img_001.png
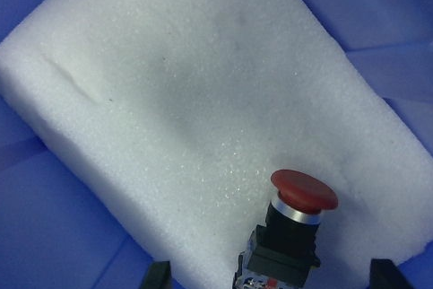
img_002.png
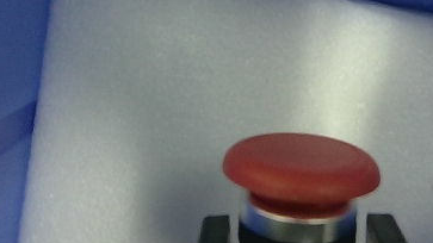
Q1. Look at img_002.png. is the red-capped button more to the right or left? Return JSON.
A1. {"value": "right"}

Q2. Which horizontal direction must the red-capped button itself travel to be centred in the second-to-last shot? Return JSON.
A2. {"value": "left"}

